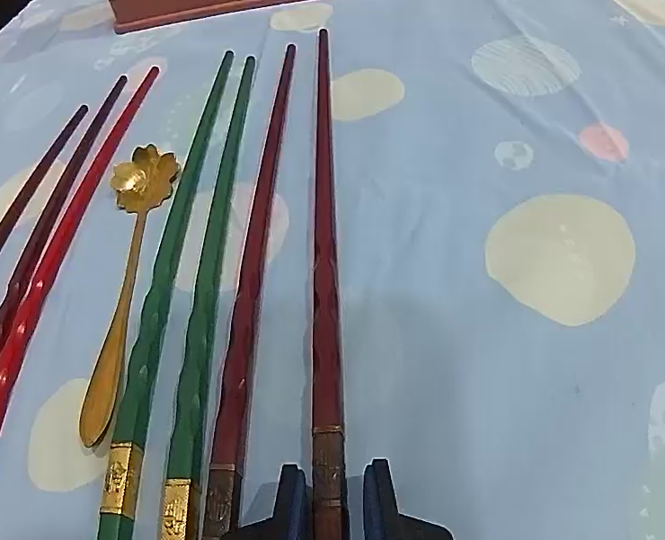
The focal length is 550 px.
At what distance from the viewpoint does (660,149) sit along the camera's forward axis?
0.172m

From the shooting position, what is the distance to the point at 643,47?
8.47 inches

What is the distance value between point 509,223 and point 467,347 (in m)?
0.045

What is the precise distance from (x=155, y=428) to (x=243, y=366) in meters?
0.029

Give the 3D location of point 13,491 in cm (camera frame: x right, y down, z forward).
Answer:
(-9.4, 6.1, 13.4)

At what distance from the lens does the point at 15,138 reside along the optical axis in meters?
0.262

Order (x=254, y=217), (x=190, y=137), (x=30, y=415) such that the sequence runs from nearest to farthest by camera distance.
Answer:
1. (x=30, y=415)
2. (x=254, y=217)
3. (x=190, y=137)

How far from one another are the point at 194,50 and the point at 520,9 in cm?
16.8

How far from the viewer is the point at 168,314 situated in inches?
6.43

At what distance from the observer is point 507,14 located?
0.245 meters

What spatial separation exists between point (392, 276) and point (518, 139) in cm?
7.4

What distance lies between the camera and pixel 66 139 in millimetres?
245

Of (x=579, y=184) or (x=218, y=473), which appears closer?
(x=218, y=473)

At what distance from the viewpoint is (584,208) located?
0.528ft

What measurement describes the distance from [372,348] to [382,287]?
20 millimetres

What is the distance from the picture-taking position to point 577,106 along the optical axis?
192mm

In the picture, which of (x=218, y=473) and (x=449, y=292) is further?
(x=449, y=292)

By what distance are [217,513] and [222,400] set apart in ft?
0.100

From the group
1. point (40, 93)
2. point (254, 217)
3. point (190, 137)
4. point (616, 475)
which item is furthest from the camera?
point (40, 93)

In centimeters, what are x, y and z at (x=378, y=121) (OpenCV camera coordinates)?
(1.7, -5.6, 20.3)

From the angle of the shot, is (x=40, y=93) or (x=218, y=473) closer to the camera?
(x=218, y=473)

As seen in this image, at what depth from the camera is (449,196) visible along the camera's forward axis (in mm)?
173

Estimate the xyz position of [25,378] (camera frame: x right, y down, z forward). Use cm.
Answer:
(-10.0, 3.2, 15.9)
